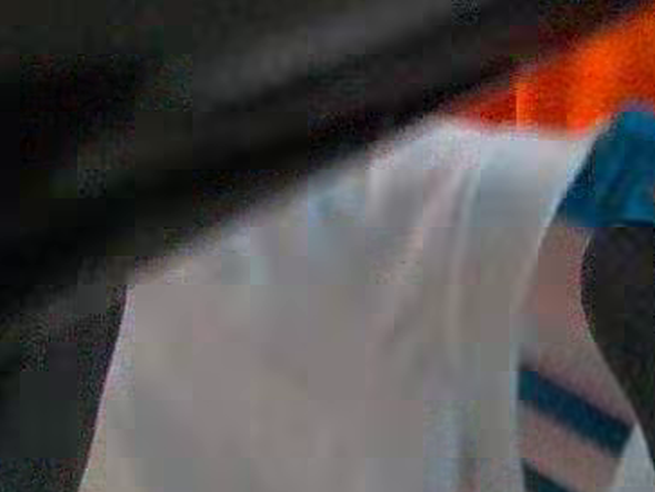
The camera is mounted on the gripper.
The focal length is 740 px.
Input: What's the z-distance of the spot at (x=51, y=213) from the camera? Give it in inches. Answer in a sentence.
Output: From where the picture was taken, the spot at (x=51, y=213) is about 2.8 inches away.
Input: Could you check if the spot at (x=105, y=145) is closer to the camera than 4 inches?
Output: yes
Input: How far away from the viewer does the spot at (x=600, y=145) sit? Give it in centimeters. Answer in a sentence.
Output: Along the camera's viewing axis, the spot at (x=600, y=145) is 16.7 centimeters out.
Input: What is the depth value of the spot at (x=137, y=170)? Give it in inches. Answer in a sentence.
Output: Along the camera's viewing axis, the spot at (x=137, y=170) is 3.0 inches out.
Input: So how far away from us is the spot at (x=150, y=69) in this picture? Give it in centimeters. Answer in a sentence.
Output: The z-distance from the camera to the spot at (x=150, y=69) is 7.1 centimeters.
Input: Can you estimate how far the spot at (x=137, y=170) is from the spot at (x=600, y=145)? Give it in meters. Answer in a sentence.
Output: The spot at (x=600, y=145) and the spot at (x=137, y=170) sit about 0.124 meters from each other.
